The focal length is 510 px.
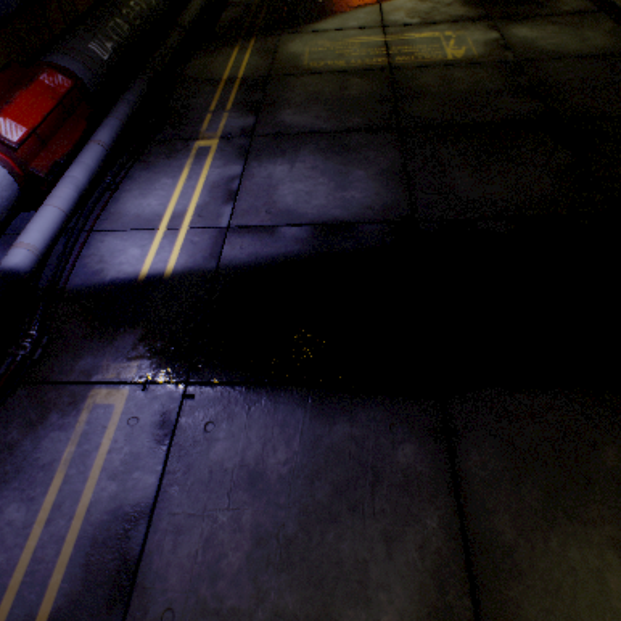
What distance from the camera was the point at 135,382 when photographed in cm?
322

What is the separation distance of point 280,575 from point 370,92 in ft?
16.1

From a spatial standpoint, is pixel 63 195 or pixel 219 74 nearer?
pixel 63 195

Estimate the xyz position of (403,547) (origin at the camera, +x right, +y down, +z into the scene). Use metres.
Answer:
(0.42, 1.06, 2.49)

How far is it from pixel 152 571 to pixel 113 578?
0.18 meters

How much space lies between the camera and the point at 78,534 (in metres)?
2.64

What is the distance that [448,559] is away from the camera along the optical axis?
96.2 inches

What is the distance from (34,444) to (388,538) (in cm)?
199

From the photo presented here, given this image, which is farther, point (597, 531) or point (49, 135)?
point (49, 135)

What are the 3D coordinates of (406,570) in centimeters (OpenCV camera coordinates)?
(42, 113, 243)

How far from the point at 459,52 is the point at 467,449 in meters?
5.35

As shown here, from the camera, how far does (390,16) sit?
7.26 metres

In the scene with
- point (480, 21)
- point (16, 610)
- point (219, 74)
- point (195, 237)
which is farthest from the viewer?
point (480, 21)

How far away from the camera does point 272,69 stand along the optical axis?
20.6 ft

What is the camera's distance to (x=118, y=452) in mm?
2908

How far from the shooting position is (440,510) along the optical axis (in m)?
2.58

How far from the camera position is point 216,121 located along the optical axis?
17.8 ft

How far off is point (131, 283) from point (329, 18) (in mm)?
5827

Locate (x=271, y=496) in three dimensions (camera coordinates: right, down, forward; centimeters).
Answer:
(-20, 91, 269)

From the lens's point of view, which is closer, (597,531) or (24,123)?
(597,531)

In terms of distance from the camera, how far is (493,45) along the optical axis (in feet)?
20.5

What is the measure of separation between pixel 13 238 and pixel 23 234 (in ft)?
1.95

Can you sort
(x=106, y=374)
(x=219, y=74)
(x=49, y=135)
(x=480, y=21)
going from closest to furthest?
(x=106, y=374)
(x=49, y=135)
(x=219, y=74)
(x=480, y=21)
